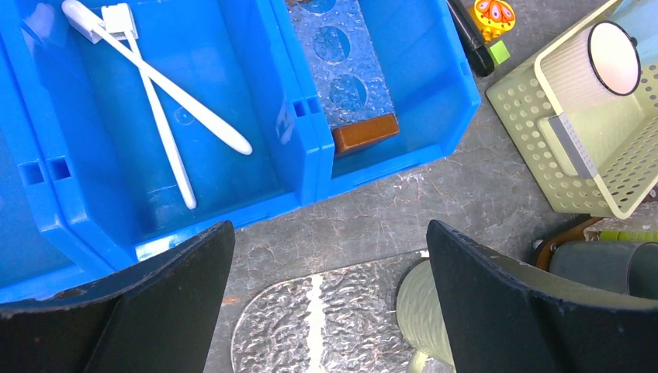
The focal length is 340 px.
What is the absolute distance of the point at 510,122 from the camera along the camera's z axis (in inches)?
16.58

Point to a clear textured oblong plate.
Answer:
(287,326)

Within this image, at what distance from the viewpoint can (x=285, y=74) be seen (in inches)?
8.99

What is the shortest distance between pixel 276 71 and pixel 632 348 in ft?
0.737

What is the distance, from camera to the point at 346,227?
350mm

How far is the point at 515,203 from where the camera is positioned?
42.9 centimetres

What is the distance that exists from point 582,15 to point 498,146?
11.37 inches

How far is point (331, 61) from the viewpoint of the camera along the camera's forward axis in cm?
28.6

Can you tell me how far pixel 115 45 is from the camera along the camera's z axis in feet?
0.908

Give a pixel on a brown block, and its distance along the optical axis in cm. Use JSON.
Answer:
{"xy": [364, 133], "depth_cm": 27.6}

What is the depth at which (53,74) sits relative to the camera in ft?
0.666

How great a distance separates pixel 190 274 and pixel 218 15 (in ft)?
0.984

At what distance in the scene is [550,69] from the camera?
1.297 feet

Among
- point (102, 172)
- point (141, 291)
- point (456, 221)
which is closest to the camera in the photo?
point (141, 291)

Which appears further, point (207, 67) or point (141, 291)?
point (207, 67)

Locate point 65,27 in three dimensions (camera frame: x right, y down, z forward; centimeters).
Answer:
(-21.1, -12.6, 26.2)

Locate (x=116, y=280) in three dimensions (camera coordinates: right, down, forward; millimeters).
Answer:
(-55, 23, 84)

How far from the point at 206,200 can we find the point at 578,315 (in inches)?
11.51

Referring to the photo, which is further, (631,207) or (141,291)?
(631,207)
